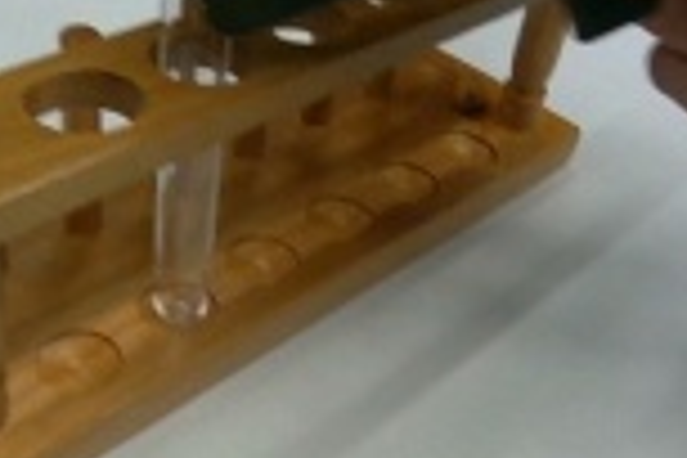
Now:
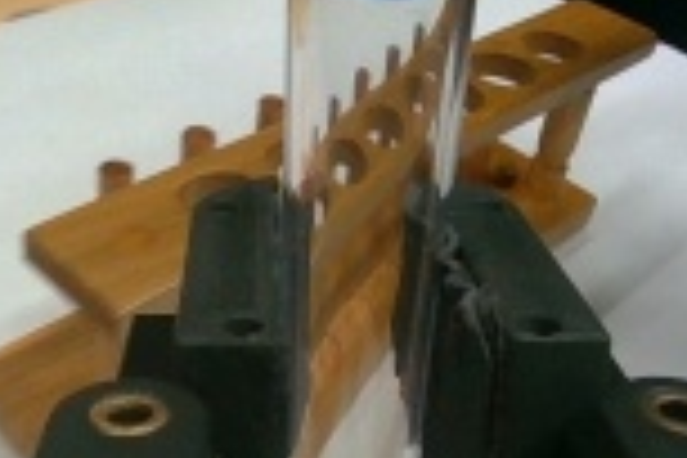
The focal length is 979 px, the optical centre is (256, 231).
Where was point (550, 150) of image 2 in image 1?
[524, 72]
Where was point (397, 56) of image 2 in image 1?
moved
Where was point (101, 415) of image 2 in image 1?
on the gripper
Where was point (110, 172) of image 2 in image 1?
out of view
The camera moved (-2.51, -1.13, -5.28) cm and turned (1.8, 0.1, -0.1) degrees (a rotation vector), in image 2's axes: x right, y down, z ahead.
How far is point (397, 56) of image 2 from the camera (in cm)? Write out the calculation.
In image 1: it moved, so can't triangulate
Depth by eye ≈ 7.4 cm
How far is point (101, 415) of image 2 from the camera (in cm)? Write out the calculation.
In image 1: it moves with the camera, so can't triangulate
Depth by eye ≈ 7.2 cm
